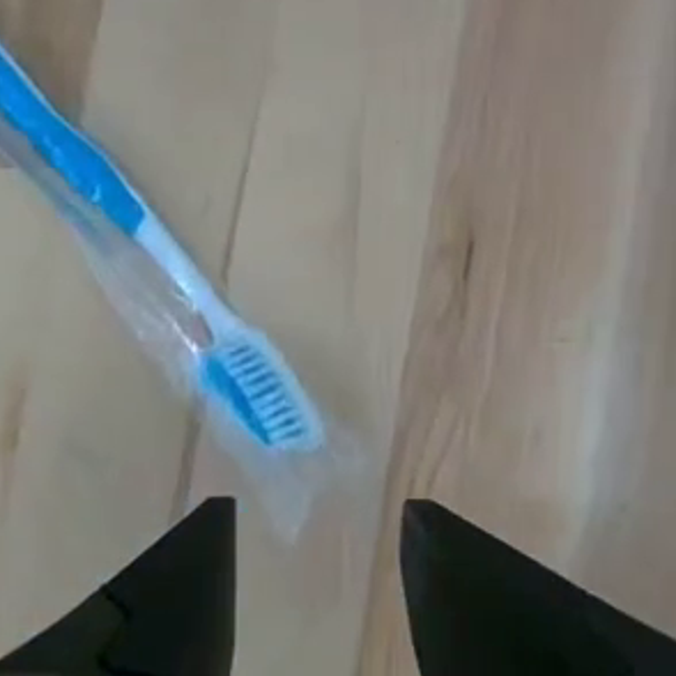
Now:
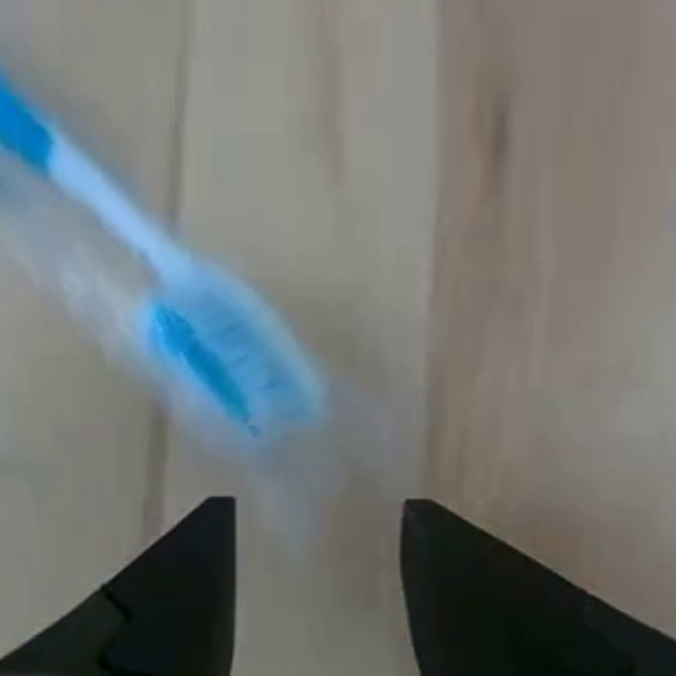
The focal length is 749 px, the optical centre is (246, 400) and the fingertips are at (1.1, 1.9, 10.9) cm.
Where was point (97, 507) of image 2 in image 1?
[138, 487]
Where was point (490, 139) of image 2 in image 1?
[460, 258]
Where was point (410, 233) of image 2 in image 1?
[395, 318]
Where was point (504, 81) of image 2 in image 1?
[480, 209]
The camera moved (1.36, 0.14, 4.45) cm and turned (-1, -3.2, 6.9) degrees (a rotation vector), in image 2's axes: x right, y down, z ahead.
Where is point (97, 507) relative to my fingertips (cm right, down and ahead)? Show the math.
Match in image 1: (138, 487)
Lens distortion: small
Without the rotation = (138, 487) rotated by (1, 3.2, -6.9) degrees = (191, 483)
Disparity in x = 191 - 97 = 94 px
Pixels from centre = 191 - 246 = -55 px
Depth = (focal length · move right - pixels from centre · move ahead) / disparity = (749 · 1.36 - (-55) · 4.45) / 94 = (1018.64 - (-244.75)) / 94 = 1263.39 / 94 = 13.4 cm
Right of the camera = (x - centre x) · depth / focal length = (97 - 246) · 13.4 / 749 = -2.7 cm
Down from the camera = (y - centre y) · depth / focal length = (507 - 400) · 13.4 / 749 = 1.9 cm
Offset = (right, down, depth) - fingertips = (-2.7, 1.9, 13.4) - (1.1, 1.9, 10.9) = (-3.8, 0.0, 2.5) cm
If I closed now, would that point be between the fingertips? no
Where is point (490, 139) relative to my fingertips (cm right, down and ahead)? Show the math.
Match in image 1: (460, 258)
Lens distortion: small
Without the rotation = (460, 258) rotated by (1, 3.2, -6.9) degrees = (487, 214)
Disparity in y = 214 - 139 = 75 px
Pixels from centre = 214 - 400 = -186 px
Depth = (focal length · move down - pixels from centre · move ahead) / disparity = (749 · 0.14 - (-186) · 4.45) / 75 = (104.86 - (-827.7)) / 75 = 932.56 / 75 = 12.4 cm
Right of the camera = (x - centre x) · depth / focal length = (490 - 246) · 12.4 / 749 = 4.0 cm
Down from the camera = (y - centre y) · depth / focal length = (139 - 400) · 12.4 / 749 = -4.3 cm
Offset = (right, down, depth) - fingertips = (4.0, -4.3, 12.4) - (1.1, 1.9, 10.9) = (2.9, -6.2, 1.5) cm
If I closed now, would that point be between the fingertips? no
